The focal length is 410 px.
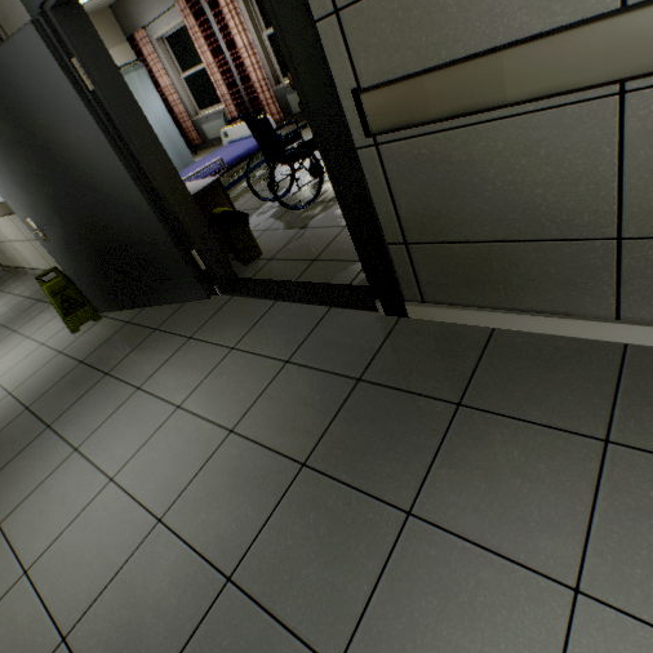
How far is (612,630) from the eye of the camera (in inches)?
44.5

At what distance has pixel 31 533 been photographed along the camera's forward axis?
2.08m

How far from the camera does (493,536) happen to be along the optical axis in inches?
54.2

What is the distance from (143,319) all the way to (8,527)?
1791 millimetres

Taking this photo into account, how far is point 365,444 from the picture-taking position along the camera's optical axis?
70.5 inches

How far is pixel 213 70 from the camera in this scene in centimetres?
778

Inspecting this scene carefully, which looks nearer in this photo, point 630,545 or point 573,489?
point 630,545

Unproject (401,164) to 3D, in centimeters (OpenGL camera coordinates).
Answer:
(31, 68, -170)

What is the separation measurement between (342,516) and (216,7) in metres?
8.42

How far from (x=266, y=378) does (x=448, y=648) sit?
145 cm

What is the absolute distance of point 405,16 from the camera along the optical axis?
1.32 metres

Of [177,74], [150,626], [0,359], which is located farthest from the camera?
[177,74]

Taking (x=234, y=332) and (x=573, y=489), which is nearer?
(x=573, y=489)

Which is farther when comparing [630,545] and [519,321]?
[519,321]

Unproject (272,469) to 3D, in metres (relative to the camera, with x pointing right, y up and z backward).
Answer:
(-0.25, -0.63, -1.86)

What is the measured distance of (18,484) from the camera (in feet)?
7.93

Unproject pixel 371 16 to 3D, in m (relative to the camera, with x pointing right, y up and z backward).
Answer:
(0.15, 1.07, -1.37)

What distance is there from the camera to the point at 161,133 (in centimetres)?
528

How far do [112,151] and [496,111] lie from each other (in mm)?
2348

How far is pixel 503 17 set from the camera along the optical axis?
120 cm

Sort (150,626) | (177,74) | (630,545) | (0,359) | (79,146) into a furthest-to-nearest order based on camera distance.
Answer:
1. (177,74)
2. (0,359)
3. (79,146)
4. (150,626)
5. (630,545)

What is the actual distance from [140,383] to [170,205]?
4.18 ft

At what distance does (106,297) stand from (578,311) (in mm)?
3671
